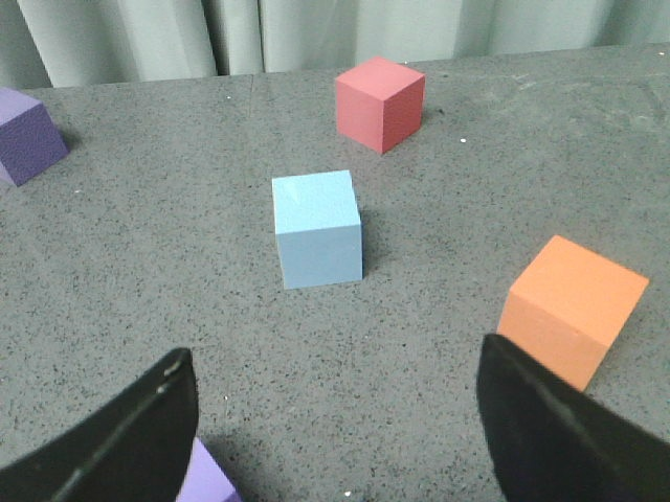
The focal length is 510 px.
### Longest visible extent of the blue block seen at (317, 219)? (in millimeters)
around 83 millimeters

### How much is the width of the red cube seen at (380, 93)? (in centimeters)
It's about 8.3 centimeters across.

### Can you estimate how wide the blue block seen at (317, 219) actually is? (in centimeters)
It measures about 5.9 centimeters.

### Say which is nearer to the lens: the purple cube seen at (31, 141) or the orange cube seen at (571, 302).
The orange cube is the nearer one.

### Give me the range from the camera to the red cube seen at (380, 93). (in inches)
The depth is 18.5 inches.

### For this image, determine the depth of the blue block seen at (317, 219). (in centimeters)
Its depth is about 35.8 centimeters.

